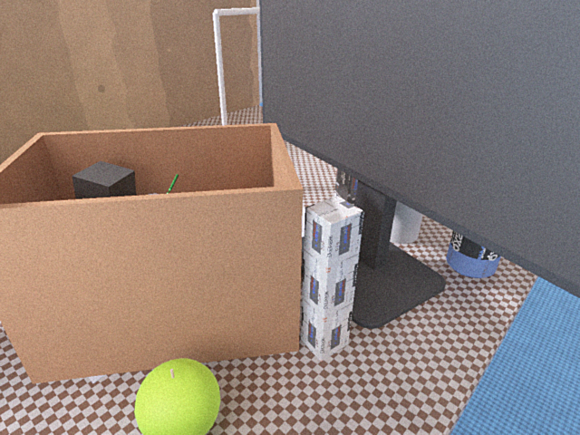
Need depth of the surface at (513,354) from the camera. Tell me briefly. The surface at (513,354) is at a depth of 142.7 centimeters.
Depth reading at the monitor seen at (436,127)? Answer in a sentence. From the viewpoint of this photo, the monitor seen at (436,127) is 42.0 centimeters away.
Kindly provide the distance between the box seen at (329,274) and the monitor seen at (436,127). Answer in a sentence. The box seen at (329,274) and the monitor seen at (436,127) sit about 19.4 centimeters from each other.
Work out how far the box seen at (329,274) is from the camera's viewpoint. Answer in a sentence. The range from the camera to the box seen at (329,274) is 39.9 centimeters.
What's the camera's distance to the surface at (342,188)? Answer in a sentence. The surface at (342,188) lies at roughly 77.7 centimeters from the camera.
